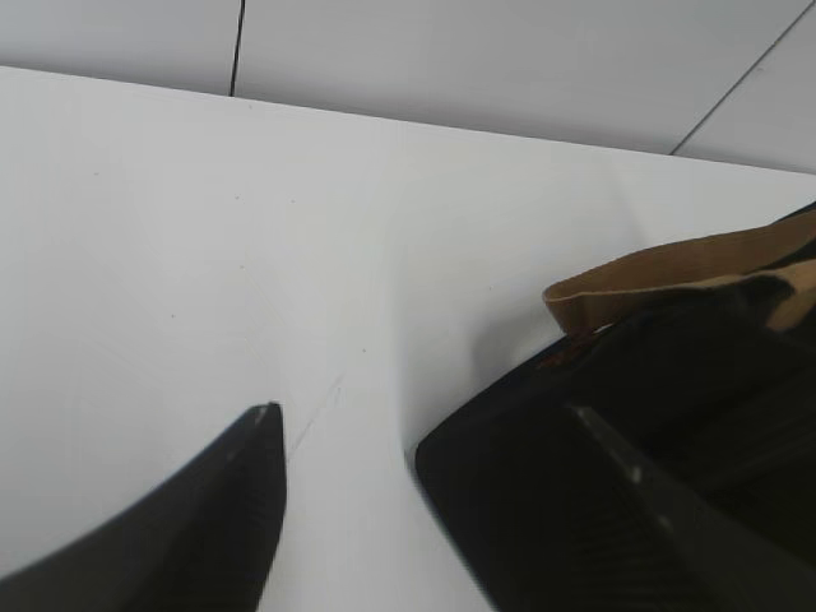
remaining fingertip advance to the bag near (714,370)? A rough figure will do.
5cm.

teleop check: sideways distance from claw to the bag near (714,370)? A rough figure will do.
Right 8cm.

